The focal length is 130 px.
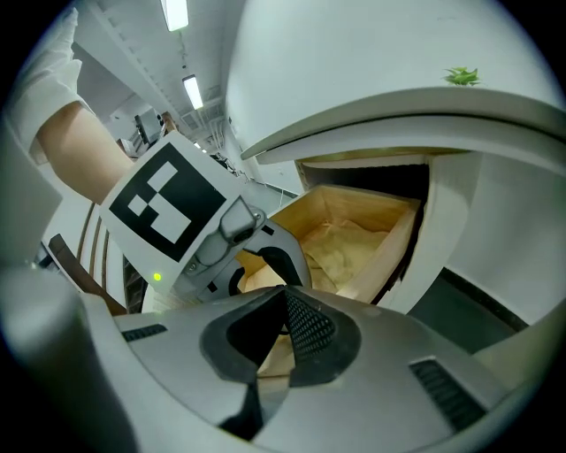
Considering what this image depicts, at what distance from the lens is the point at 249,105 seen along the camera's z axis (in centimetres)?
158.4

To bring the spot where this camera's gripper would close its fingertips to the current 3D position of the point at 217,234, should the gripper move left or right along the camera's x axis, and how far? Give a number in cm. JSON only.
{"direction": "left", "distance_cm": 4.7}

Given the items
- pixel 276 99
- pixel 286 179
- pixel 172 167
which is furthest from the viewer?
pixel 286 179

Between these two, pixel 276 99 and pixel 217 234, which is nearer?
pixel 217 234

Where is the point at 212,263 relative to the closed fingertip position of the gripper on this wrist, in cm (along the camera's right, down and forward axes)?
(-5.6, -1.7, 0.0)

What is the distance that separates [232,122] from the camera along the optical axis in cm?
304.8

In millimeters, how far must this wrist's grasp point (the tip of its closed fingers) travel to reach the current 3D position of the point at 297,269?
51

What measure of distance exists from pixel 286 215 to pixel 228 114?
13.700ft

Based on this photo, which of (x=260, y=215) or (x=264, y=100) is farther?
(x=264, y=100)

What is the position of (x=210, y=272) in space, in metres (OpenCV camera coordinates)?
(-0.067, 0.047, 0.110)

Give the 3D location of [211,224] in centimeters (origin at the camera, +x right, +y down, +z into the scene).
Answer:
(-5.2, 0.1, 9.0)

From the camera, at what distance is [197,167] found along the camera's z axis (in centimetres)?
8.1

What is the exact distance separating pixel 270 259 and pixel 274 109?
5.130 feet

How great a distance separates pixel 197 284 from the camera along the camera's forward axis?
0.104m

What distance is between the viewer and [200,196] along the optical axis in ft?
0.276

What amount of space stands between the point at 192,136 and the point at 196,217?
19.757 ft

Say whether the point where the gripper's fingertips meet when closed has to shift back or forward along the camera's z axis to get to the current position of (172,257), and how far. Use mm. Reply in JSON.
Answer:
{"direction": "back", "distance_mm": 31}

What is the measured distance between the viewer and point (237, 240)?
113 mm

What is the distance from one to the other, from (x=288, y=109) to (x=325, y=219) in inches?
45.52

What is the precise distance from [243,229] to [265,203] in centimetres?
276.1

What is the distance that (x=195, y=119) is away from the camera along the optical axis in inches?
117.51

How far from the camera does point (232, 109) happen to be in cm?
240.4

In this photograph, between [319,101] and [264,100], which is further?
[264,100]

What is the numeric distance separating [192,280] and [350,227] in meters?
0.316

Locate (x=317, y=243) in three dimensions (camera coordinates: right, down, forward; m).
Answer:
(0.083, 0.052, 0.318)

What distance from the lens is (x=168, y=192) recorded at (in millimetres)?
72

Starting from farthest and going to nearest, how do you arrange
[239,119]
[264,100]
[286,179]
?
1. [239,119]
2. [286,179]
3. [264,100]
